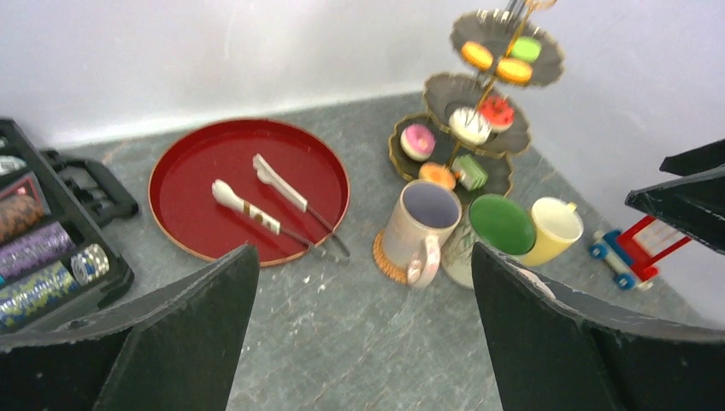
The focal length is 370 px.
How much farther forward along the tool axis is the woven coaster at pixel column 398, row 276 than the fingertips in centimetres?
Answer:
19.2 cm
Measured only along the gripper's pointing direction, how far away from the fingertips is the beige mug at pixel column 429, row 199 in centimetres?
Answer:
26.2 cm
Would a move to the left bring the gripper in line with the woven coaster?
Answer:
nope
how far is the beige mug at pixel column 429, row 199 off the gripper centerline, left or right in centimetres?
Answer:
right: 9.1 cm
